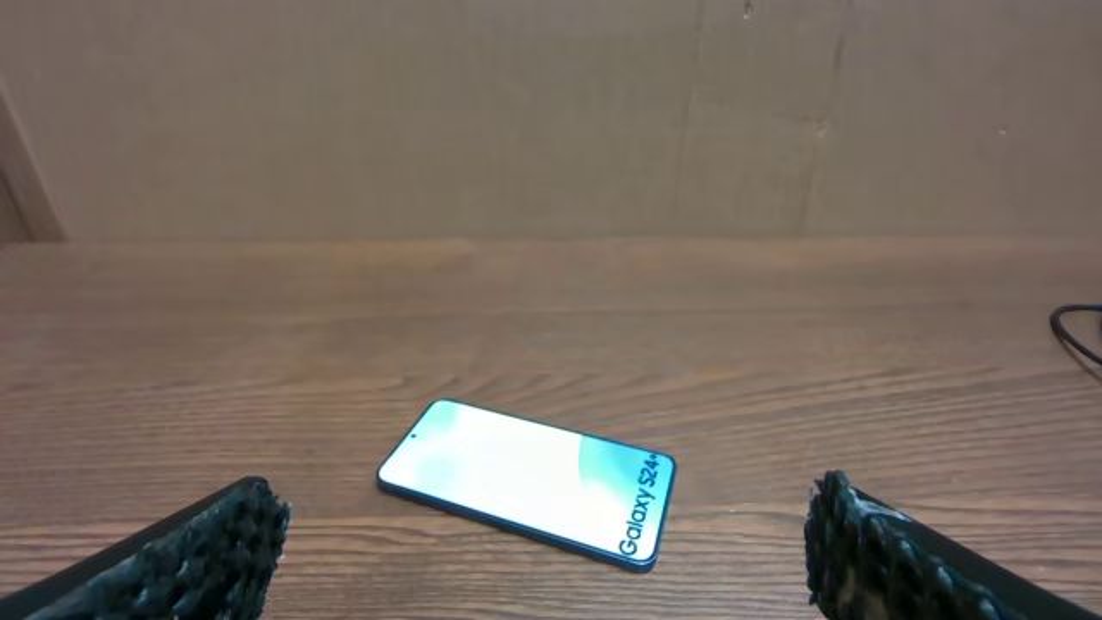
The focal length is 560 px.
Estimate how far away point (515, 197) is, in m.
0.604
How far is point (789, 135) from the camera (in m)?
0.583
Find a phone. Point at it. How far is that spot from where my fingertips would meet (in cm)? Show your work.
Where the fingertips would meet: pixel (547, 508), depth ≈ 9.5 cm
Phone: pixel (572, 489), depth ≈ 30.2 cm
Forward = object depth − fingertip depth = 30.2 − 9.5 = 20.7 cm
Right of the fingertips ≈ 1.1 cm
Down from the fingertips ≈ 6.3 cm
Straight-line distance = √(forward² + right² + down²) = √(20.7² + 1.1² + 6.3²) = 21.7 cm
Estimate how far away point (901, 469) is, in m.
0.326
